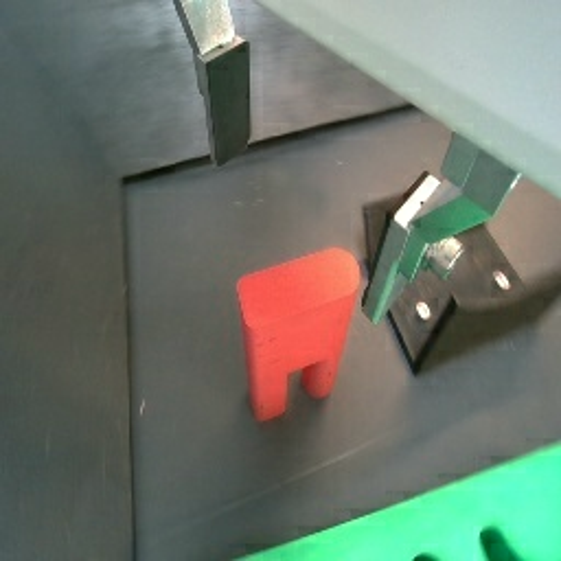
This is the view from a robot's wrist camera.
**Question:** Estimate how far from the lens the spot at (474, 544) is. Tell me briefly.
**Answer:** Roughly 16.7cm from the viewpoint.

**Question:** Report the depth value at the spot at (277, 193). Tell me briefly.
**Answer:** Estimated at 34.4cm.

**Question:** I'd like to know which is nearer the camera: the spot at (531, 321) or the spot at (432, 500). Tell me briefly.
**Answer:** The spot at (432, 500) is in front.

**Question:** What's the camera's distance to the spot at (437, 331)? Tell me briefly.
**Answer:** Its depth is about 22.3cm.

